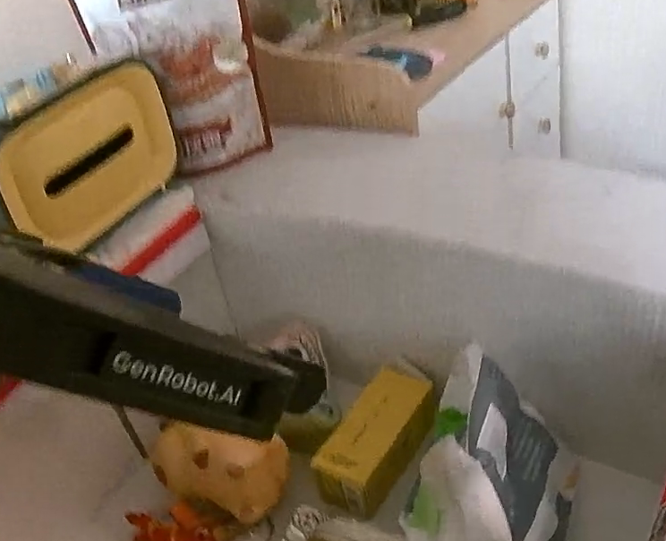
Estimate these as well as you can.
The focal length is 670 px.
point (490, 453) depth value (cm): 22.8
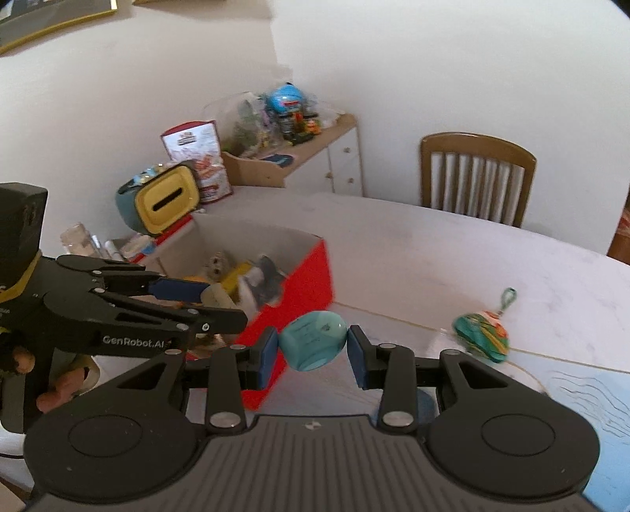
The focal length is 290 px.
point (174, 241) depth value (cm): 47.4
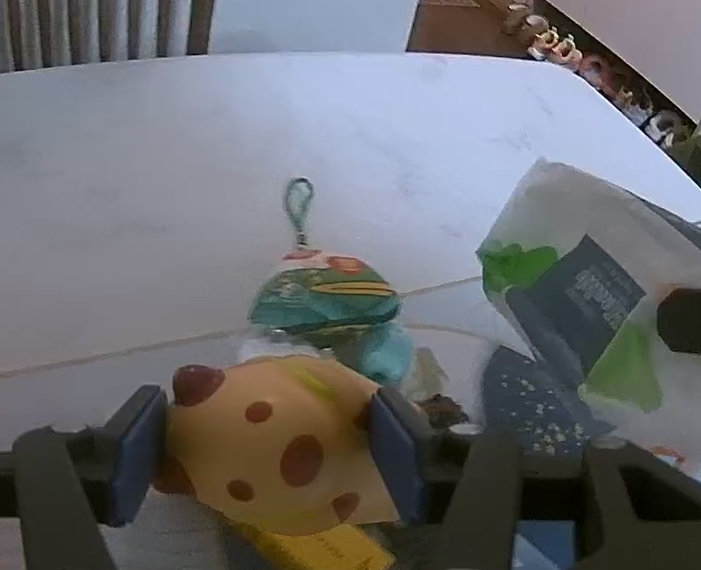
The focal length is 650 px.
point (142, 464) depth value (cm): 11.7
